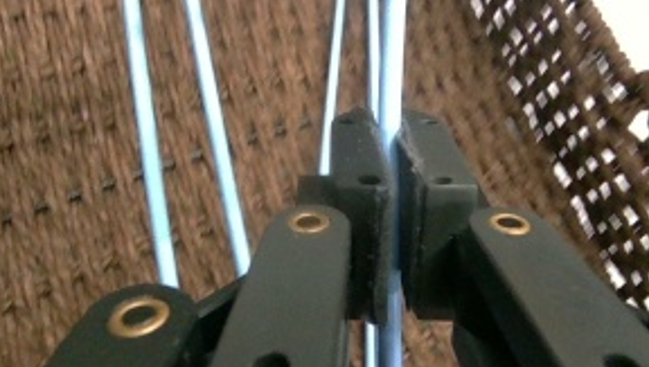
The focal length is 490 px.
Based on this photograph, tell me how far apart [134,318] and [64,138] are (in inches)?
5.38

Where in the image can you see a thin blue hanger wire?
[390,25]

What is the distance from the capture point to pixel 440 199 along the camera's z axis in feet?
0.275

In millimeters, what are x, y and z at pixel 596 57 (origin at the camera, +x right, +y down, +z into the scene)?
(115, -53, 200)

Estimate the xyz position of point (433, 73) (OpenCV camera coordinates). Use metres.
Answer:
(0.054, -0.054, 0.237)

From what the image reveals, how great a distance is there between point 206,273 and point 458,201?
0.117 meters

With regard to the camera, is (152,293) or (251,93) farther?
(251,93)

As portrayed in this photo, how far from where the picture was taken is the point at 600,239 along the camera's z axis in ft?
0.725

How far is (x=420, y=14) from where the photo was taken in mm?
245

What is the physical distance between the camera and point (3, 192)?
16.6 centimetres

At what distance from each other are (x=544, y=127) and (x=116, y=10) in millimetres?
198

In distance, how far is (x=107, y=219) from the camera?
0.173m

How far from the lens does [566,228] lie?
0.756ft

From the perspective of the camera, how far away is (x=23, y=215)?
16.6cm

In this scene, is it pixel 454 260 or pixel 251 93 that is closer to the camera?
pixel 454 260

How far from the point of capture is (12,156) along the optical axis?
0.562ft

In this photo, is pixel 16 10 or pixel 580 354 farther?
pixel 16 10

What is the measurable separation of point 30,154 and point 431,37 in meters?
0.182
